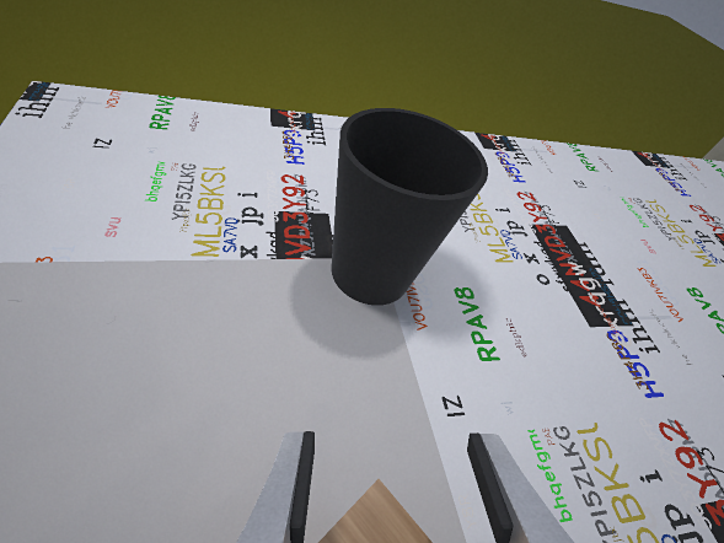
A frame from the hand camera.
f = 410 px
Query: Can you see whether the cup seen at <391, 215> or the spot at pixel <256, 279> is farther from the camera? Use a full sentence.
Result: Checking the cup seen at <391, 215> against the spot at pixel <256, 279>, the farther from the camera turns out to be the spot at pixel <256, 279>.
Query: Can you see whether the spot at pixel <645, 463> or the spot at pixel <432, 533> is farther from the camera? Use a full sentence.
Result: Checking the spot at pixel <645, 463> against the spot at pixel <432, 533>, the farther from the camera turns out to be the spot at pixel <645, 463>.
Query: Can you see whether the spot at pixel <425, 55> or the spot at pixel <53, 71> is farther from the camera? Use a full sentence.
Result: Checking the spot at pixel <425, 55> against the spot at pixel <53, 71>, the farther from the camera turns out to be the spot at pixel <425, 55>.
